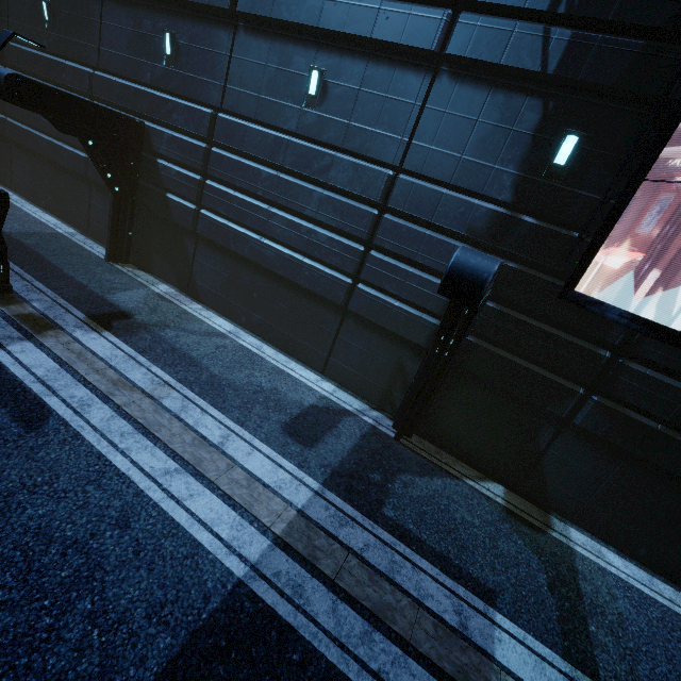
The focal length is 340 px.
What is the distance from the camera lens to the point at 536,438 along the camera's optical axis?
320 inches

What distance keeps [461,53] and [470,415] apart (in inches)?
319

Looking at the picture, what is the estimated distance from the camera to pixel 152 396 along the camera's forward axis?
7223mm

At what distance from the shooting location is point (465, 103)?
7.41m

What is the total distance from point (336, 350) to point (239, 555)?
238 inches

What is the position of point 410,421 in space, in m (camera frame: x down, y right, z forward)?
(2.11, 1.80, 8.81)

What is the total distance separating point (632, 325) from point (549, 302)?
1724 millimetres

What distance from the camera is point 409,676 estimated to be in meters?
4.31

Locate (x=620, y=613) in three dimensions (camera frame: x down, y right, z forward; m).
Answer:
(5.07, 5.20, 6.32)

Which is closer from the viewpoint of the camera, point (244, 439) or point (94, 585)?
point (94, 585)

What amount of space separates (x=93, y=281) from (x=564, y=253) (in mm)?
13053

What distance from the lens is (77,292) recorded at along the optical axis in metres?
9.91

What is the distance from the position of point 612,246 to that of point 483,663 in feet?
24.3

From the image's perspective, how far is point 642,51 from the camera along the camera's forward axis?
593 cm

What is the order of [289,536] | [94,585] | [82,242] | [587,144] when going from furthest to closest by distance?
[82,242], [587,144], [289,536], [94,585]

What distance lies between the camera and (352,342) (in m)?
9.79

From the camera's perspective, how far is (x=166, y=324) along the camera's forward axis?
10039 mm

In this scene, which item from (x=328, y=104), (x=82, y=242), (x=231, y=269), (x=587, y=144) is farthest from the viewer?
(x=82, y=242)

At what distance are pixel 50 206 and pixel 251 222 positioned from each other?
11438 mm

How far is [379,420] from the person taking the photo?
932 centimetres

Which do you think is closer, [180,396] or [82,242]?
[180,396]

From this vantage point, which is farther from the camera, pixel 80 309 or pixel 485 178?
pixel 80 309

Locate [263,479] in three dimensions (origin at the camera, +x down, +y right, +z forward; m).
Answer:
(2.56, -1.42, 6.29)
